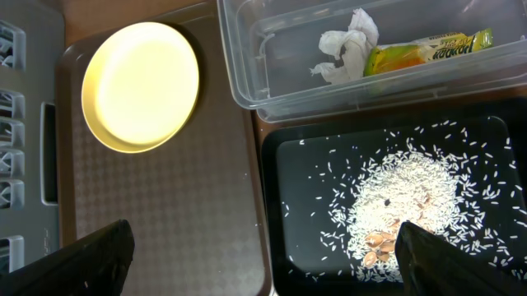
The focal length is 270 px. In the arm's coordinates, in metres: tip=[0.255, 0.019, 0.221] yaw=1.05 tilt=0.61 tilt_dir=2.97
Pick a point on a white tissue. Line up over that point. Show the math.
White tissue: pixel (359, 39)
Spot straight below the gripper: (306, 203)
Error right in the image ≈ 0.062 m
Error up in the image ≈ 0.175 m
Image right, in the arm's axes = (cos(yaw), sin(yaw)) = (cos(1.05), sin(1.05)) = (0.498, 0.867)
Image up, in the arm's axes = (-sin(yaw), cos(yaw)) = (-0.867, 0.498)
Move = error right × image right + error up × image up = 0.062 × (0.498, 0.867) + 0.175 × (-0.867, 0.498) = (-0.121, 0.141) m
Target = tip + move = (0.255, 0.019) + (-0.121, 0.141) = (0.134, 0.160) m
Length of the move = √((-0.121)² + 0.141²) = 0.186 m
Lined up before the move (within 0.02 m)? 0.186 ≥ 0.02, so no
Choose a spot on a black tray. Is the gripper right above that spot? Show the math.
Black tray: pixel (495, 120)
Spot straight below the gripper: (306, 203)
Error right in the image ≈ 0.198 m
Error up in the image ≈ 0.089 m
Image right, in the arm's axes = (cos(yaw), sin(yaw)) = (cos(1.05), sin(1.05)) = (0.498, 0.867)
Image up, in the arm's axes = (-sin(yaw), cos(yaw)) = (-0.867, 0.498)
Move = error right × image right + error up × image up = 0.198 × (0.498, 0.867) + 0.089 × (-0.867, 0.498) = (0.021, 0.216) m
Target = tip + move = (0.255, 0.019) + (0.021, 0.216) = (0.276, 0.235) m
Length of the move = √(0.021² + 0.216²) = 0.217 m
Lined up (within 0.02 m)? 0.217 ≥ 0.02, so no
